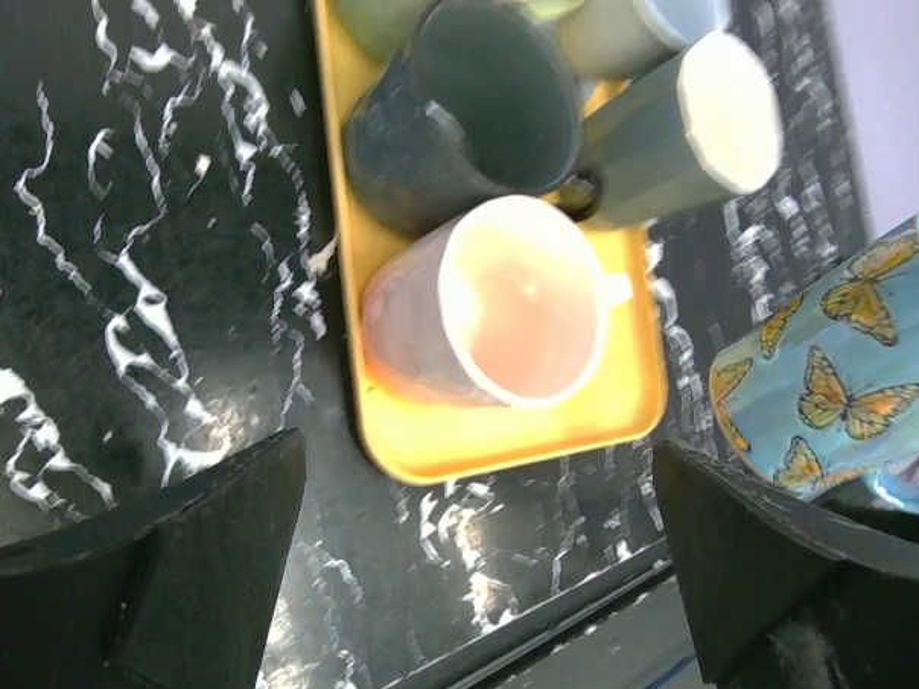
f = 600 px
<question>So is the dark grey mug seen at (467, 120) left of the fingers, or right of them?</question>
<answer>From what I can see, left.</answer>
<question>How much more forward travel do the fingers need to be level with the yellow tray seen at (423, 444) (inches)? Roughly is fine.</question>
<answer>It's 3 inches.</answer>
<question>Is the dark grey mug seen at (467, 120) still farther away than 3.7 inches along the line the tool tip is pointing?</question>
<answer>yes</answer>
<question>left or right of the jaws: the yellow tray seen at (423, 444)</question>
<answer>Left!</answer>
